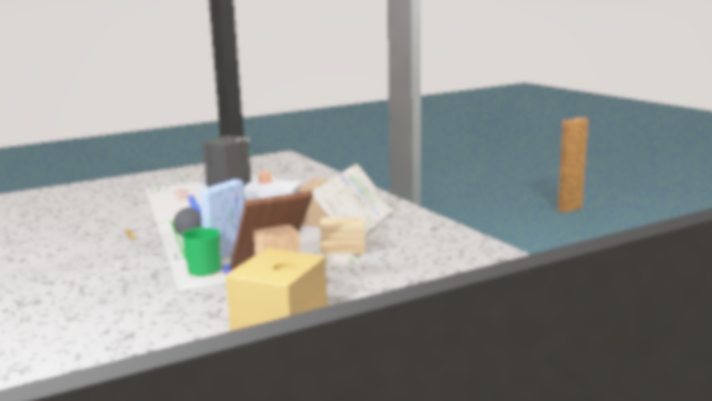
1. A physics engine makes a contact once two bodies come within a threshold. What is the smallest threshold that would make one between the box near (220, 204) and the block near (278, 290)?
15.4 cm
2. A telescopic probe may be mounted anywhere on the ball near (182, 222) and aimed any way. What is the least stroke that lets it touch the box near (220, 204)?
5.9 cm
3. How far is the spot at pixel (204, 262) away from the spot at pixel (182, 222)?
13.2 cm
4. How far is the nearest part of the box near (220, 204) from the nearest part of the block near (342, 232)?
9.8 cm
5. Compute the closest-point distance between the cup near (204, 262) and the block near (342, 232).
12.2 cm
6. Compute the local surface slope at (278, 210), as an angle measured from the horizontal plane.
49 degrees
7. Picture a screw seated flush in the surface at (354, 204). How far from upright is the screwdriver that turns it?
50 degrees
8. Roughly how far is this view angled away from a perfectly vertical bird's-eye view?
73 degrees
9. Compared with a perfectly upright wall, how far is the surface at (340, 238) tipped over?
0 degrees
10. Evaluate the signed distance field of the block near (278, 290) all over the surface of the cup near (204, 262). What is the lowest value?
11.4 cm
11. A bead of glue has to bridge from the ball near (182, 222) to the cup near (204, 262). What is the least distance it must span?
8.5 cm
